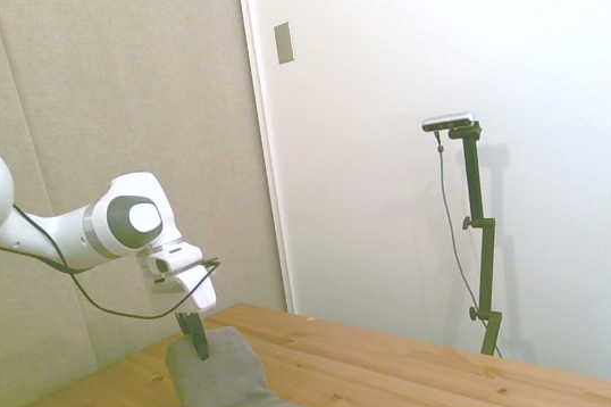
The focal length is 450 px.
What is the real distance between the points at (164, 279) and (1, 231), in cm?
24.6
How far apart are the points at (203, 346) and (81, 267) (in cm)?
24.5
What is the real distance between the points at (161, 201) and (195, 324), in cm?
22.1
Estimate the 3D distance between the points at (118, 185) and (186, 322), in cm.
25.9
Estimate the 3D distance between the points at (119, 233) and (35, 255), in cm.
13.7
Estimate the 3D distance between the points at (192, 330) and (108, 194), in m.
0.269
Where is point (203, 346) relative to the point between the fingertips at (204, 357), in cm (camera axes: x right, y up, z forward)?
0.1, 2.3, -1.1
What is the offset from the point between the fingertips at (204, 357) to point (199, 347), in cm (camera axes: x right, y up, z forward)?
-0.6, 2.2, -1.8
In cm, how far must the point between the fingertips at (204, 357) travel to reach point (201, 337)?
4.3
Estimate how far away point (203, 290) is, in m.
0.724
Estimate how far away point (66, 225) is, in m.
0.673
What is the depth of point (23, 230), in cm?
63.1
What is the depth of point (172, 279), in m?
0.739
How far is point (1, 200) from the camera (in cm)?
49.8
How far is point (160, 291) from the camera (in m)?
0.821
